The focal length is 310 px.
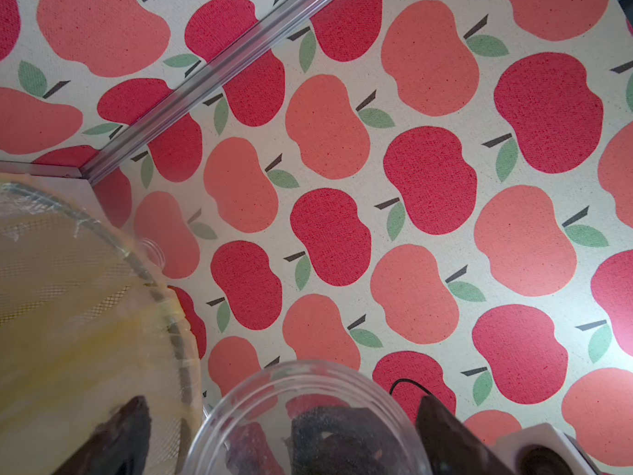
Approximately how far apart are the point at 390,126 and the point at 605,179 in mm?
353

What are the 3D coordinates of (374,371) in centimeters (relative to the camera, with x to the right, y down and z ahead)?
(11.3, 25.4, 64.4)

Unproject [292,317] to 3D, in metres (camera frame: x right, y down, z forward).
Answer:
(-0.054, 0.157, 0.645)

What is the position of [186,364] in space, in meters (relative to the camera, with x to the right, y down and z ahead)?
(-0.106, 0.096, 0.240)

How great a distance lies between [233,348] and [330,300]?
0.792 feet

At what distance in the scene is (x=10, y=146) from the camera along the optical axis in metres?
0.447

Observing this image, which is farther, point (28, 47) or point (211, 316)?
point (211, 316)

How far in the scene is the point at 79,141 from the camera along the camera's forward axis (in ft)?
1.781

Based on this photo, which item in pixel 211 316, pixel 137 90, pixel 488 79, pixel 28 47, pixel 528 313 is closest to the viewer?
pixel 28 47

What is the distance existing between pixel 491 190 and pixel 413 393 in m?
0.390

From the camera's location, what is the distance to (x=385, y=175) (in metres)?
0.595

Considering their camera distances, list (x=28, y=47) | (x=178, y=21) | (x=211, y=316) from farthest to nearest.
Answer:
(x=211, y=316) → (x=178, y=21) → (x=28, y=47)

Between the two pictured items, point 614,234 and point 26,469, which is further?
point 614,234

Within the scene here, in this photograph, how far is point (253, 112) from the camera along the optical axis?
606mm

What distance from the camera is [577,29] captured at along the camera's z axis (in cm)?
54.1

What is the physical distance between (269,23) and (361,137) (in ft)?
0.847

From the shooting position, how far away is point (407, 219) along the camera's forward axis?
599mm

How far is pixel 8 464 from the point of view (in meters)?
0.207

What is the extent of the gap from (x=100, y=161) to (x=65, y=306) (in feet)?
1.655

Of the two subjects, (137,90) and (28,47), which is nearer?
(28,47)

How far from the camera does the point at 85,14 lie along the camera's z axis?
0.352 meters

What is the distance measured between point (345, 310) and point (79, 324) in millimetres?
477

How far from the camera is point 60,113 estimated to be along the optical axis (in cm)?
45.7
